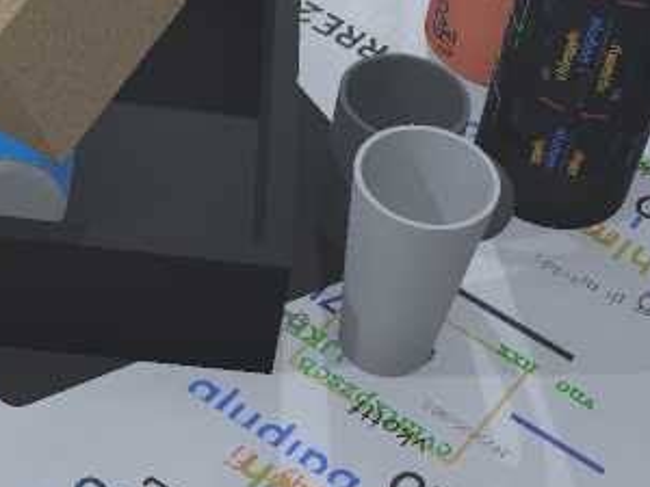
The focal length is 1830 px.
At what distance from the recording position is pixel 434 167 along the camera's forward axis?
0.847m

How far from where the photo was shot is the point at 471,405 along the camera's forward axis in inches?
34.39

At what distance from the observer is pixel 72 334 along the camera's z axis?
85.0 cm

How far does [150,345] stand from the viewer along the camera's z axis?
0.855m

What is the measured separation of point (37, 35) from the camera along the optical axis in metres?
0.829

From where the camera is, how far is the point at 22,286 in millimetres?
827

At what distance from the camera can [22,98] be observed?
0.832 metres

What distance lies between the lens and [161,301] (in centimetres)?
83.3

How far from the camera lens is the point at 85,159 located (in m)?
0.947
